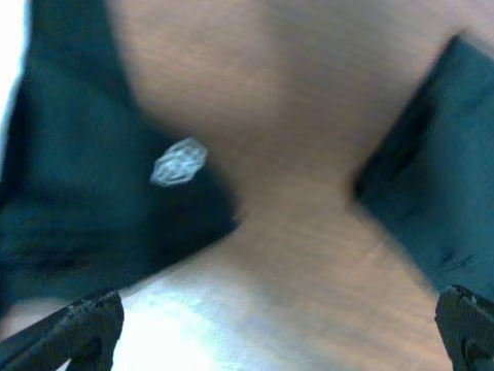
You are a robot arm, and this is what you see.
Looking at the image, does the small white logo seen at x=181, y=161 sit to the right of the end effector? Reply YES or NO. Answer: NO.
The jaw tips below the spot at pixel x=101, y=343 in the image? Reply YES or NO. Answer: NO.
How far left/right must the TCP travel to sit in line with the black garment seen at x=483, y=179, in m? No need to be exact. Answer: Just about 0.12 metres to the right.
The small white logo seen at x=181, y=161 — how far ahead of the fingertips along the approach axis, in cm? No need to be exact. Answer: It's 8 centimetres.
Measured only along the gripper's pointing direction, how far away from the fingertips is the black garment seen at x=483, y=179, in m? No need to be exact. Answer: Approximately 0.10 metres.
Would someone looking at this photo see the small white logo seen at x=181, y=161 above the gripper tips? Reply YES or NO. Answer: YES.
